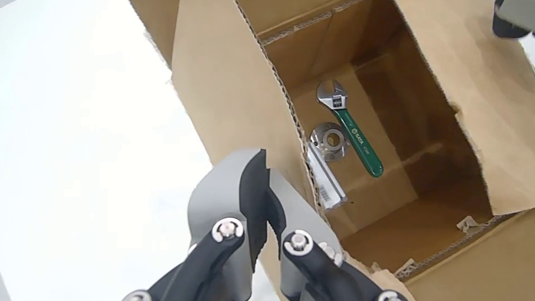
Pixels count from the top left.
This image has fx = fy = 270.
teleop here, will the small round metal flange at 329,141 fit between the pads at 20 mm open?
A. No
B. Yes
Answer: A. No
How far apart are the green-handled wrench at 350,133 and the small round metal flange at 329,141 in real space, point to point?
A. 65 mm
B. 45 mm
C. 31 mm
Answer: C. 31 mm
